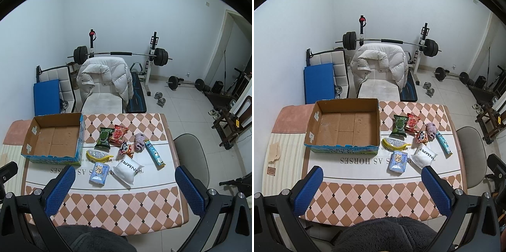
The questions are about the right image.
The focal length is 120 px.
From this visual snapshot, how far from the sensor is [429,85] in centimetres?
190.0

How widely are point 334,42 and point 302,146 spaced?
6.383 feet

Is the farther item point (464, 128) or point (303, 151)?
point (464, 128)

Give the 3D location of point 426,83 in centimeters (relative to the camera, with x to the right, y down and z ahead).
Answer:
(82.5, -75.7, 191.9)

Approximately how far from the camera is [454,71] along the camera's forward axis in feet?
7.56

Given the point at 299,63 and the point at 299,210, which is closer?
the point at 299,210

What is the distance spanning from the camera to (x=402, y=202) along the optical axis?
1.503ft

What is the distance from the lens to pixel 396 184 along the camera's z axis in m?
0.50

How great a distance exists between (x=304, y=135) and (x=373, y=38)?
2.04 metres

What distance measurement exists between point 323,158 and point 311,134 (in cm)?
14.0

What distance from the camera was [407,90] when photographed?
5.641 feet

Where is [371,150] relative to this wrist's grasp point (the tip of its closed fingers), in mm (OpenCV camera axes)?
(-27, 68, 393)

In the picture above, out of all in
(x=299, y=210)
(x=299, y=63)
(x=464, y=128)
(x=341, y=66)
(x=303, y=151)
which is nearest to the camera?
(x=299, y=210)

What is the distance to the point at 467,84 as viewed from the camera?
226.6 cm

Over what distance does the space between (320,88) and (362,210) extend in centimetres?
107.2

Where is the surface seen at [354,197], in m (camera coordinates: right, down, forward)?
(-0.109, 0.321, 0.458)

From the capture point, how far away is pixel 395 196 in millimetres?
474

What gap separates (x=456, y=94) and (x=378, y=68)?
5.945 feet

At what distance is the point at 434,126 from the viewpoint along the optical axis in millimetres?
637

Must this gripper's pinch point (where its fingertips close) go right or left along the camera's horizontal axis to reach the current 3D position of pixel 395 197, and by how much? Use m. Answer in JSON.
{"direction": "right", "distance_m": 0.083}

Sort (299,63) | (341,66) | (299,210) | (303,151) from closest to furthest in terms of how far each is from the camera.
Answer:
(299,210)
(303,151)
(299,63)
(341,66)

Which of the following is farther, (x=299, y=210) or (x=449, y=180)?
(x=449, y=180)

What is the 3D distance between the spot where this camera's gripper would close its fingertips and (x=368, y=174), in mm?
435

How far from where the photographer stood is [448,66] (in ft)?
7.24

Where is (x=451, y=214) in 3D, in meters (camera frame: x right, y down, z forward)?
(0.047, 0.055, 0.049)

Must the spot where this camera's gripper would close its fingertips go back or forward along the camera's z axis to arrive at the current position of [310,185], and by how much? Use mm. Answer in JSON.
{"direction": "back", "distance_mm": 45}

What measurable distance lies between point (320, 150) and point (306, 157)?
0.12m
